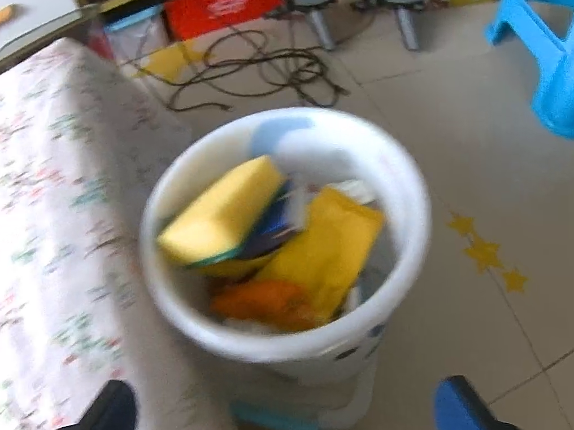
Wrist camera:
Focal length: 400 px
Turning the picture a quarter turn clockwise, is the yellow sponge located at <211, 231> then below or above the yellow wrapper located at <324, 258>?
A: below
B: above
B: above

Photographed from the same distance, which would take up more pixels in the image, the white trash bucket located at <327, 147> or the yellow sponge?
A: the white trash bucket
B: the yellow sponge
A: the white trash bucket

At the same distance, could all of the white trash bucket located at <327, 147> be captured in a frame sized to just contain the yellow sponge?
A: no
B: yes
A: no

If this photo were flipped left to right, would the yellow wrapper appear to the left or right of the yellow sponge?
A: right
B: left
B: left

